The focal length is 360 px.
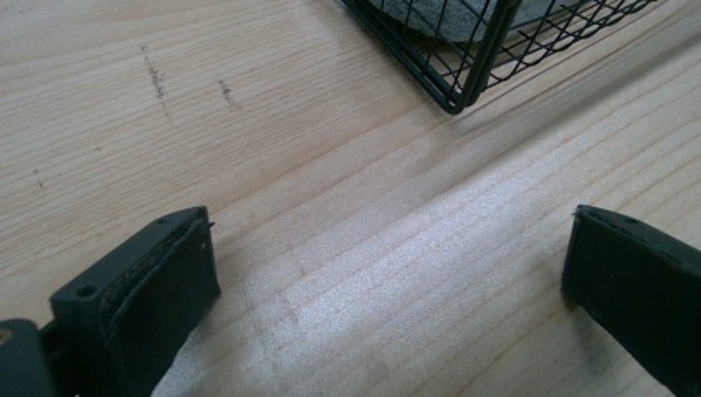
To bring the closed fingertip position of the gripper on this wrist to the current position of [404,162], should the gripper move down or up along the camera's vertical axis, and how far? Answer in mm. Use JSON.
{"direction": "up", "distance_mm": 19}

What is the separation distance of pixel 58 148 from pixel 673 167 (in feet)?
0.651

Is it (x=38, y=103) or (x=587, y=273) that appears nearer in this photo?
(x=587, y=273)

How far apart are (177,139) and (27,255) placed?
53 millimetres

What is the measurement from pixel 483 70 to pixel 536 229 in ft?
0.156

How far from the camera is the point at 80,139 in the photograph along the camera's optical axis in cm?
11.9

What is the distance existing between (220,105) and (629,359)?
0.460 ft

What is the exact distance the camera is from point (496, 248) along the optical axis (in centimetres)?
10.1

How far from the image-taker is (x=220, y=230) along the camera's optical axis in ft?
0.342

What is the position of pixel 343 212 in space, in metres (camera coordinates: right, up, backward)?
(-0.002, -0.004, -0.107)

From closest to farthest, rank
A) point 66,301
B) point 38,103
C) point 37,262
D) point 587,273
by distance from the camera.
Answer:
point 66,301, point 587,273, point 37,262, point 38,103

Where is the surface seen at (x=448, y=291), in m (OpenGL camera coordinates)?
(0.026, -0.025, -0.096)

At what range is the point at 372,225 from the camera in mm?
104

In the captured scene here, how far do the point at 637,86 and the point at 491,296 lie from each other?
0.098 m

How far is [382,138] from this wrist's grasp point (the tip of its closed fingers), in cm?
2.8

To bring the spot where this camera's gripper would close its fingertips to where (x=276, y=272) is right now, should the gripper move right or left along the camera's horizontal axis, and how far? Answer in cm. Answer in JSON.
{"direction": "left", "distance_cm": 3.0}

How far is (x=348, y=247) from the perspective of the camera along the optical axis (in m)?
0.102

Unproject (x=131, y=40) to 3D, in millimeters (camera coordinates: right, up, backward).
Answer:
(-86, 62, -140)

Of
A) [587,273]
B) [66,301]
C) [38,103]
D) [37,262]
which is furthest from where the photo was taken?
[38,103]

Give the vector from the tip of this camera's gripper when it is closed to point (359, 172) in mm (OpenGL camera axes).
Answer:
(-7, 16, 1)

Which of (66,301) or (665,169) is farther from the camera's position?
(665,169)

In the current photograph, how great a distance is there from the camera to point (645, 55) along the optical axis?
0.134 m

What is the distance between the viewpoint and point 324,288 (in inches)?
3.80

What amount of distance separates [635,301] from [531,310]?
1.10 inches

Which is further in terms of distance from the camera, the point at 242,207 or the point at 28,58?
the point at 28,58

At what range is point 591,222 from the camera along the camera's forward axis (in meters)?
0.076

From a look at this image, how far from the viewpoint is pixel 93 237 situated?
0.104 meters
